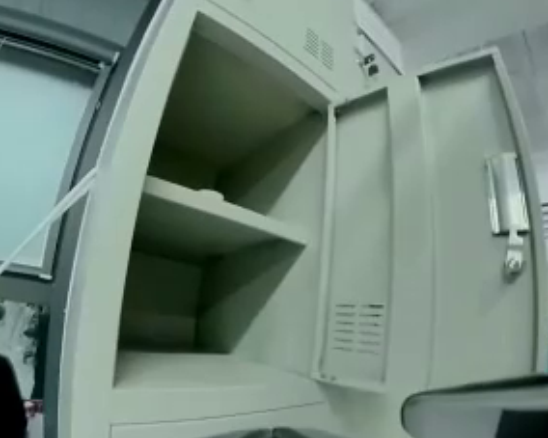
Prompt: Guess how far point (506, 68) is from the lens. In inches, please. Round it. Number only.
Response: 12

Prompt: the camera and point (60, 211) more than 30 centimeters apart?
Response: yes

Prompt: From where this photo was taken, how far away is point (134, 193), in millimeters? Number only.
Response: 238

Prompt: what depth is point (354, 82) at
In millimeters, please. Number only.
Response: 543

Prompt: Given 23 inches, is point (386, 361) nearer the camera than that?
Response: yes

